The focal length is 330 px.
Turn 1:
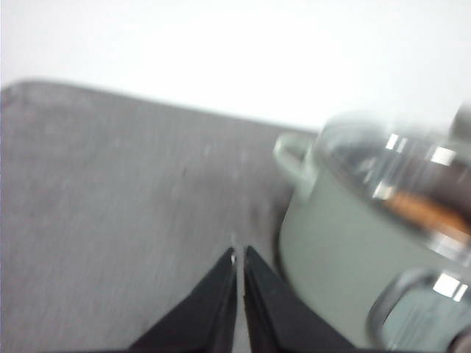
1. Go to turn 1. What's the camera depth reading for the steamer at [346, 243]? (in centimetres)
24.9 centimeters.
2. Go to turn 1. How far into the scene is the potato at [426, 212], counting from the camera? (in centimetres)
31.2 centimeters.
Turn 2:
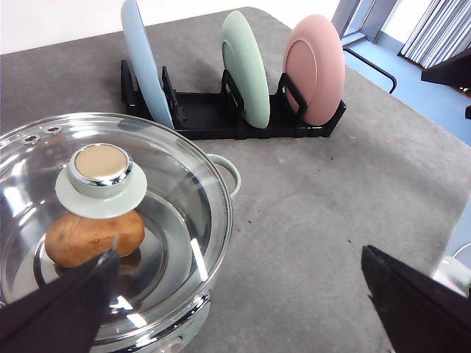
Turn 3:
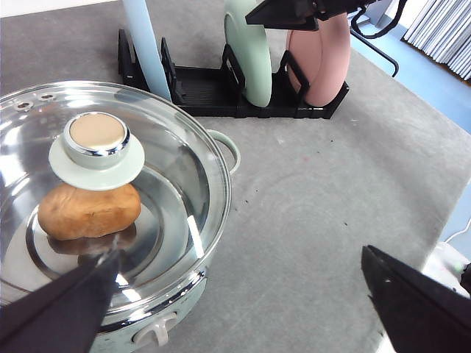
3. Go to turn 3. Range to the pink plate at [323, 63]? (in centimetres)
56.1 centimeters.
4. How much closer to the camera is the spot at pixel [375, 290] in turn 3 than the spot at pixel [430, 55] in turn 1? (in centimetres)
60.5 centimeters.
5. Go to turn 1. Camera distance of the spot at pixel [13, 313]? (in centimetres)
25.1 centimeters.
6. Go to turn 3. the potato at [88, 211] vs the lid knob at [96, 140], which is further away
The potato.
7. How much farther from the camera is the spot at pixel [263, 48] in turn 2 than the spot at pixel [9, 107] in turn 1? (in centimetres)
34.5 centimeters.
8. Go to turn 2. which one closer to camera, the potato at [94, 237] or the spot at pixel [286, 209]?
The potato at [94, 237].
